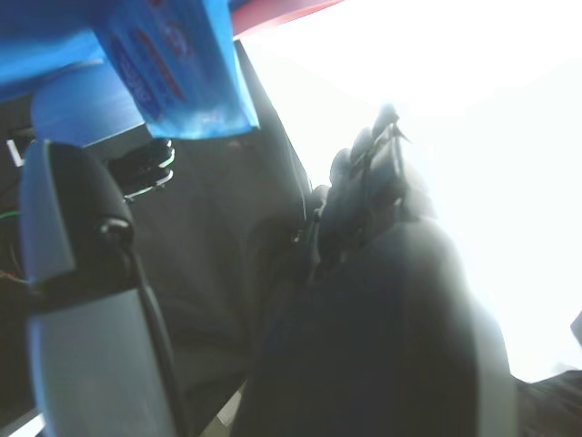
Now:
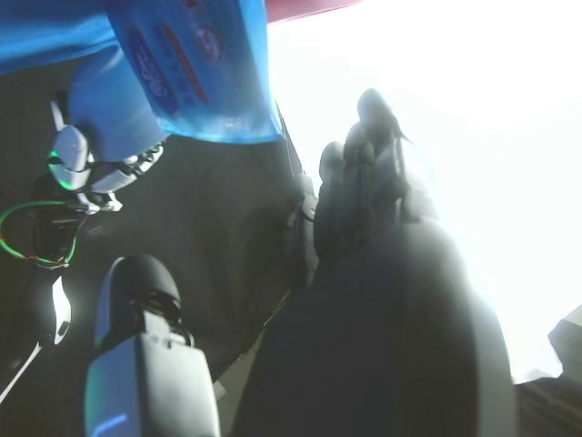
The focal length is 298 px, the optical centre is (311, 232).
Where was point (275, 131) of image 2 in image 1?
[248, 122]
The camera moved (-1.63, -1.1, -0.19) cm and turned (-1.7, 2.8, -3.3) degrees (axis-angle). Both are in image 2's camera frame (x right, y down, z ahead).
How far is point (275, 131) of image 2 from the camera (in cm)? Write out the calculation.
Same point in image 1: (248, 122)
Lens distortion: small
Without the rotation = (248, 122) rotated by (1.7, -2.8, 3.3) degrees = (239, 107)
Disparity in x = 239 - 275 = -36 px
Pixels from centre = 239 - 311 = -72 px
Depth = (focal length * move right - pixels from centre * move ahead) / disparity = (298 * (-1.63) - (-72) * (-0.19)) / (-36) = (-485.74 - 13.68) / (-36) = -499.42 / (-36) = 13.9 cm
